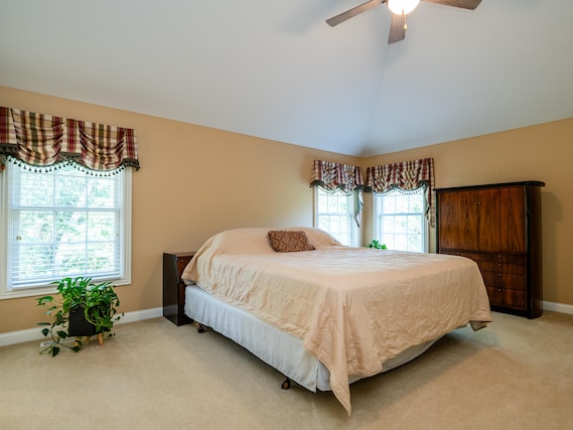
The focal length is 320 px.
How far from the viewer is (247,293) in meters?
2.58

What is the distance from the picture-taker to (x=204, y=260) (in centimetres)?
332

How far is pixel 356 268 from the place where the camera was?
7.84 ft

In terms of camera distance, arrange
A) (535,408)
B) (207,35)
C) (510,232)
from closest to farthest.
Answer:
(535,408) < (207,35) < (510,232)

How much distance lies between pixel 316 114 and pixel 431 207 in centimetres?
234

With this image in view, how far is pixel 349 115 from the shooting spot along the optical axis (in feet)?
15.5

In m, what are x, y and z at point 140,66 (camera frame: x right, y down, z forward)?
(-1.43, -1.46, 3.19)

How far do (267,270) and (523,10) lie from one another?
3.34 meters

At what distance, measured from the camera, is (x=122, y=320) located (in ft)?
11.6

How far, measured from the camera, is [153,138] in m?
3.79

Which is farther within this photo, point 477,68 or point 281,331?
point 477,68

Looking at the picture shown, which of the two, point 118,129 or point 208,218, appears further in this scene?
point 208,218

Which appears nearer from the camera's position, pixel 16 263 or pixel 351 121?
pixel 16 263

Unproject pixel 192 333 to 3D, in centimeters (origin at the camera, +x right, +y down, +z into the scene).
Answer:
(-94, 120, 323)

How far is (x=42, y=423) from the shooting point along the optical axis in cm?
185

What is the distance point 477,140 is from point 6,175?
5597 mm

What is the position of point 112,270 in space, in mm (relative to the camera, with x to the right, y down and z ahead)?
(-1911, 610, 3569)

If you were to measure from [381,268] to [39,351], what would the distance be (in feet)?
9.81

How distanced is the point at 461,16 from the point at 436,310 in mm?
2879

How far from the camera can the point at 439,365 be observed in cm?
246

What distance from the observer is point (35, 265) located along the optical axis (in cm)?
315

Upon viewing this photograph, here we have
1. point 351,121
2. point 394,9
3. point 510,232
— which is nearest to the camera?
point 394,9

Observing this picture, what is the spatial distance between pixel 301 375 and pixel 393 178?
164 inches
